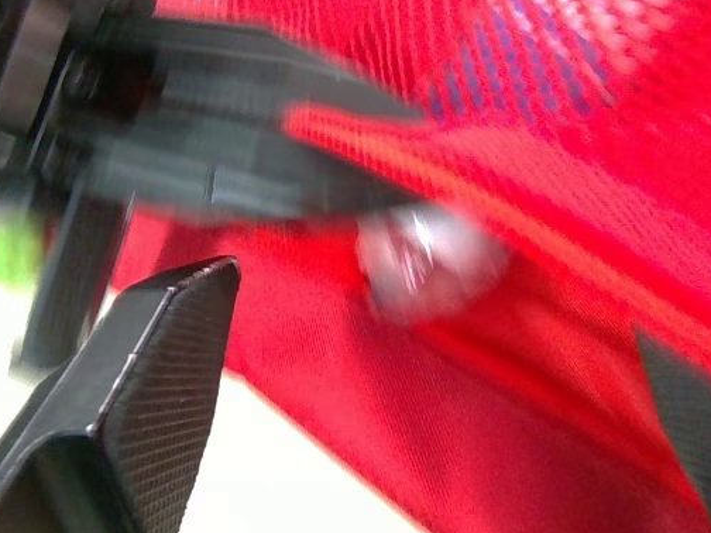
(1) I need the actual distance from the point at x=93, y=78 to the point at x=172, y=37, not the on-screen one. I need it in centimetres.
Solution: Straight line: 1.6 centimetres.
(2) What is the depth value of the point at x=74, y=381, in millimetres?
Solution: Maybe 63 millimetres.
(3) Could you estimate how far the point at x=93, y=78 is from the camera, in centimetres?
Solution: About 9.4 centimetres.
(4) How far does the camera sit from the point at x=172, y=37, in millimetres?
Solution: 90 millimetres from the camera.
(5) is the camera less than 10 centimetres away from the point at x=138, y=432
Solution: yes
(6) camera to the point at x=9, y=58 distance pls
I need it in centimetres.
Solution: Close to 8.5 centimetres.
